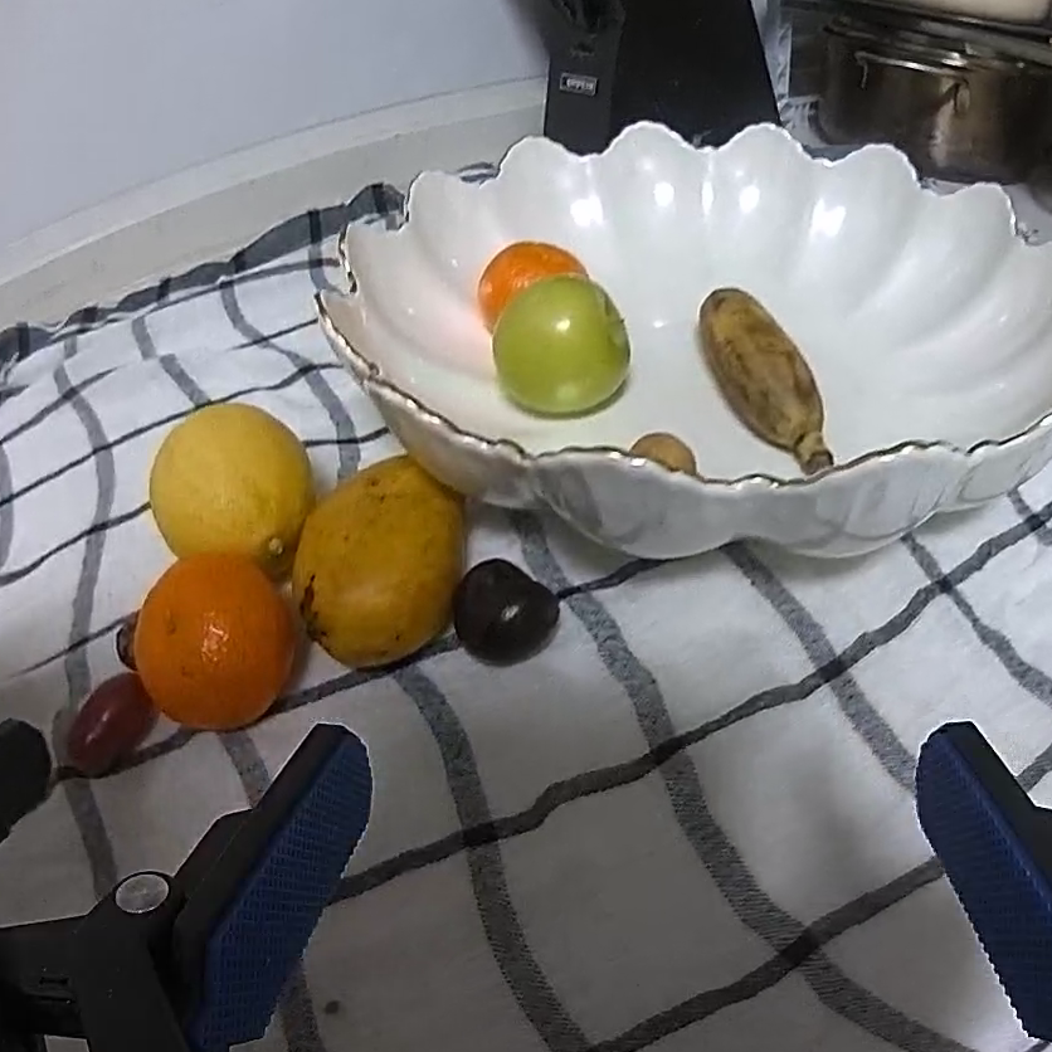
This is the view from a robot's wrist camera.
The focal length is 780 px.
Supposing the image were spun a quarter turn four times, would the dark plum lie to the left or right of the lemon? right
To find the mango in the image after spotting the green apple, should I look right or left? left
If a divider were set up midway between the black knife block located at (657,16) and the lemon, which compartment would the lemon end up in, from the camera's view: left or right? left
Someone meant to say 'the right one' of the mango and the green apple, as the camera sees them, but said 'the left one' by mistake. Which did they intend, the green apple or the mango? the green apple
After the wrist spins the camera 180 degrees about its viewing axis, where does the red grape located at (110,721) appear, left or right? right
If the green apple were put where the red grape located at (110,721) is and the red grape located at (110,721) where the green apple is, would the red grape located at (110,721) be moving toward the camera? no
